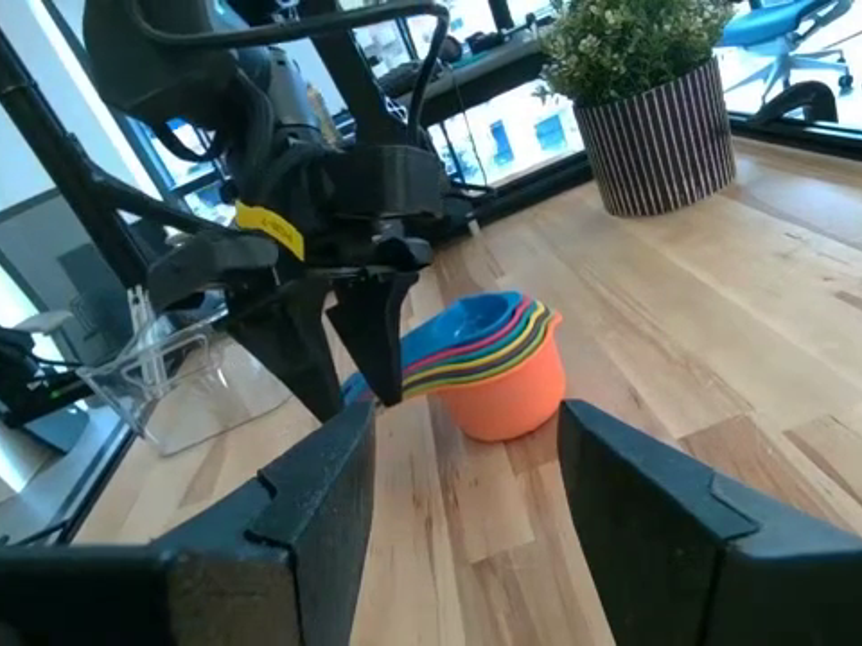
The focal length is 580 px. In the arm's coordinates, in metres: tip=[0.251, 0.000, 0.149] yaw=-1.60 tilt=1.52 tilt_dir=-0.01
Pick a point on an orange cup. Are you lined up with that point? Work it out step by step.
Orange cup: at (501, 406)
Where the gripper would land, going straight down: below the picture
Offset right in the picture ≈ -0.010 m
Offset up in the picture ≈ 0.205 m
Picture right, in the arm's axes = (cos(yaw), sin(yaw)) = (cos(-1.60), sin(-1.60)) = (-0.029, -1.000)
Picture up, in the arm's axes = (-sin(yaw), cos(yaw)) = (1.000, -0.029)
Move = offset right * picture right + offset up * picture up = -0.010 * (-0.029, -1.000) + 0.205 * (1.000, -0.029) = (0.205, 0.004) m
Goal = tip + move = (0.251, 0.000) + (0.205, 0.004) = (0.456, 0.004) m
Length of the move = sqrt(0.205^2 + 0.004^2) = 0.205 m
Lined up (within 0.02 m)? 0.205 >= 0.02, so no
